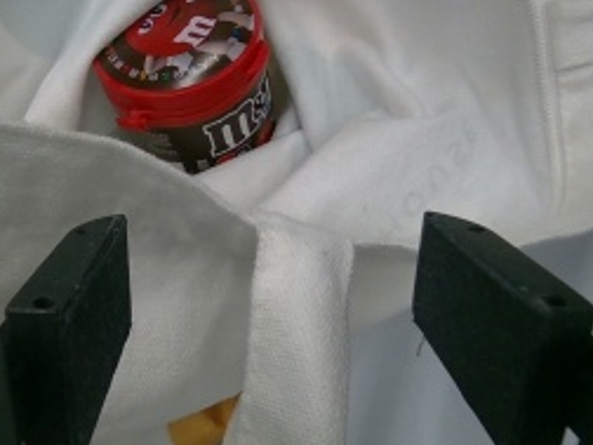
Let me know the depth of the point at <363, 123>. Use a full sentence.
The depth of the point at <363, 123> is 200 millimetres.
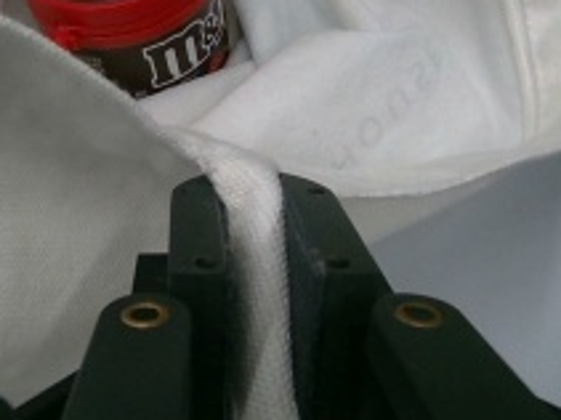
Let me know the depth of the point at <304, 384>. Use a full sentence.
The depth of the point at <304, 384> is 80 millimetres.
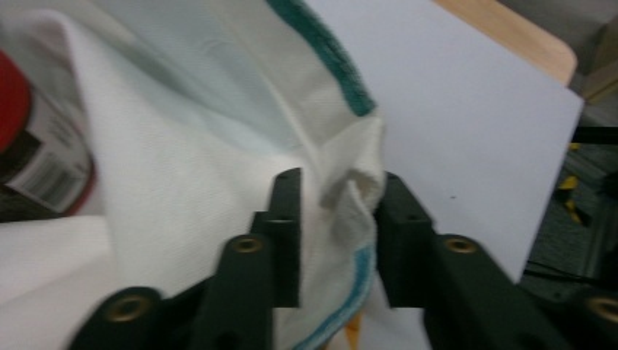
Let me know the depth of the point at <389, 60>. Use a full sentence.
The depth of the point at <389, 60> is 235 millimetres.
